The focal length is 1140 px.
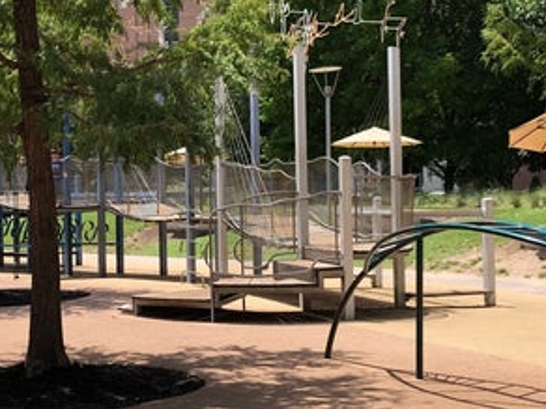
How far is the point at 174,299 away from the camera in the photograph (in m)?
14.6

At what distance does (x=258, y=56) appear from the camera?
1056 centimetres

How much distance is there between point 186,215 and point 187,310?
4.56 meters

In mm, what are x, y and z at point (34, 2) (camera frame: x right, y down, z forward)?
(-1938, -1645, 9126)

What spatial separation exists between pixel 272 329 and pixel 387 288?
5742mm

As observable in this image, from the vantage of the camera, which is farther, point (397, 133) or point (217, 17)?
point (397, 133)

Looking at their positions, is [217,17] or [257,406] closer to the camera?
[257,406]

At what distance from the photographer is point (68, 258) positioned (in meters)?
21.7

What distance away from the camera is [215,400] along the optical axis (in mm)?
8624

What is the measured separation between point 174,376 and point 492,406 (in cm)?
270

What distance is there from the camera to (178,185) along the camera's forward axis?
20.4 metres

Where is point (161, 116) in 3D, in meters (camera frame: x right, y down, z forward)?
(-0.80, -0.63, 8.09)

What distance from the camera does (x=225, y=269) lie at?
697 inches

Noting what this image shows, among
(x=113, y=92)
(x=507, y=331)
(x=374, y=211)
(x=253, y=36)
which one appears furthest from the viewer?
(x=374, y=211)

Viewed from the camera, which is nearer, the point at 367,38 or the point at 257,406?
the point at 257,406

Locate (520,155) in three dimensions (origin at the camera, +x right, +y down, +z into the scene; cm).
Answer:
(847, -167, 3983)

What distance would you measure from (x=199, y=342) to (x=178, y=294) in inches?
116

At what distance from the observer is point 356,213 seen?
1635 cm

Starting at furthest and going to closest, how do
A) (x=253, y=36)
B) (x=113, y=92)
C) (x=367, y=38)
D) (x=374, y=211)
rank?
(x=367, y=38) → (x=374, y=211) → (x=253, y=36) → (x=113, y=92)

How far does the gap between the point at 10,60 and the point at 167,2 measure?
62.7 inches

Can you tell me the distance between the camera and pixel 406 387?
30.6ft

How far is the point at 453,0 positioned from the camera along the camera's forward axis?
39431 mm

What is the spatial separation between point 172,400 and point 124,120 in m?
2.19
